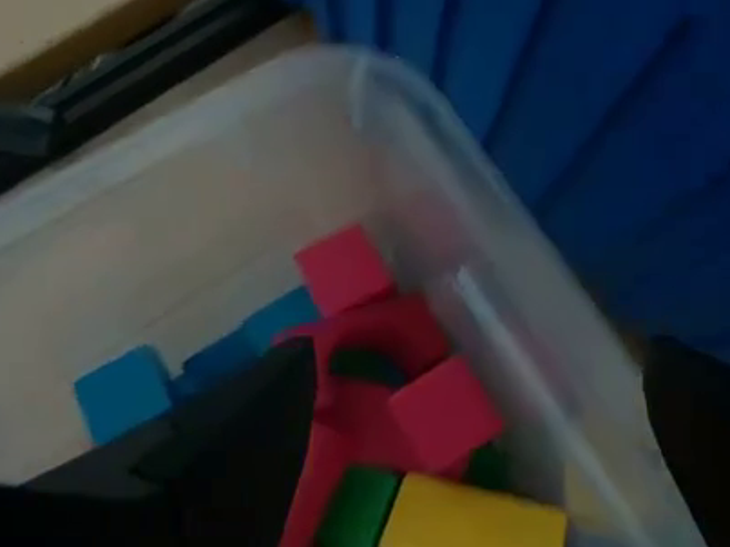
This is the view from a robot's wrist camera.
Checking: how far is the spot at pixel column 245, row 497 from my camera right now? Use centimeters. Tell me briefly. Close to 7.7 centimetres.
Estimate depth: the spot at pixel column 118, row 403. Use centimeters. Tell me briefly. Approximately 22.5 centimetres.
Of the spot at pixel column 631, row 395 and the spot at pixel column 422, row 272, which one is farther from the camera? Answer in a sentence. I'd go with the spot at pixel column 422, row 272.
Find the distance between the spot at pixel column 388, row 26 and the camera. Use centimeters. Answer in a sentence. The camera is 21.8 centimetres from the spot at pixel column 388, row 26.
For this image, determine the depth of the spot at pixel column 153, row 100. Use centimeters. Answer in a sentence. The depth is 31.9 centimetres.
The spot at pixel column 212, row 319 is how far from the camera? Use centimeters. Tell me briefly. Somewhere near 28.7 centimetres.
